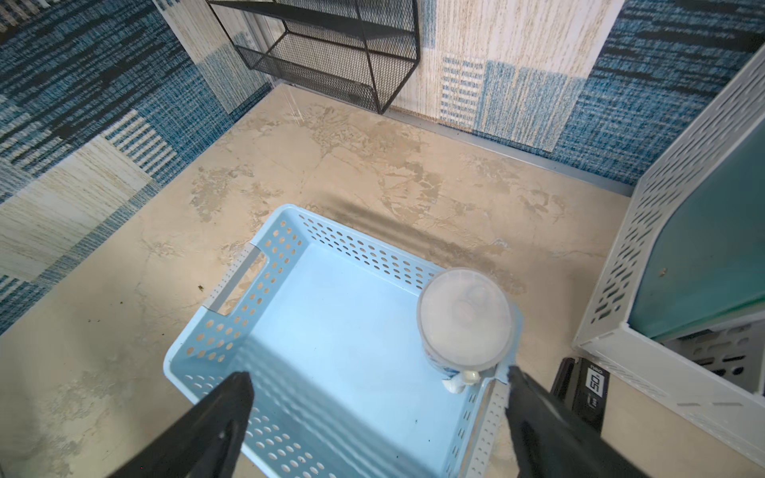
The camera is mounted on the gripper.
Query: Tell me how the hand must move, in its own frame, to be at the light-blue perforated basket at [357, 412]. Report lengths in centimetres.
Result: left 2.5 centimetres, then down 20.7 centimetres, then forward 12.2 centimetres
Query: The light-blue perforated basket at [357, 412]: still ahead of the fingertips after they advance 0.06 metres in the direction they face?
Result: yep
